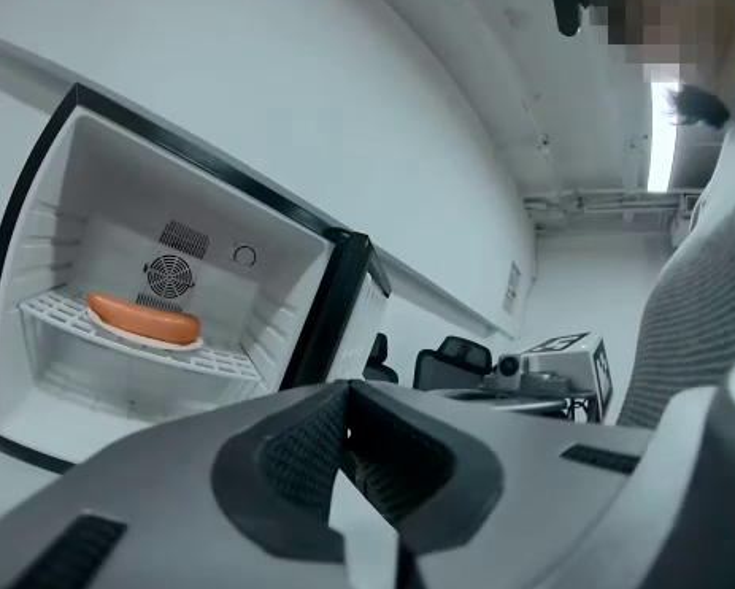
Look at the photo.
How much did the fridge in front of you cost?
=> I can't tell its price from what I see.
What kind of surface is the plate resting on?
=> A white slatted shelf
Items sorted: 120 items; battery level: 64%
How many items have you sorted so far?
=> 120 items
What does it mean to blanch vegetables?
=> Boil them briefly, then cool them in ice water
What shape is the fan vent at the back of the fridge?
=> Round
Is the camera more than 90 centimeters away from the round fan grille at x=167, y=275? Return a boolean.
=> false
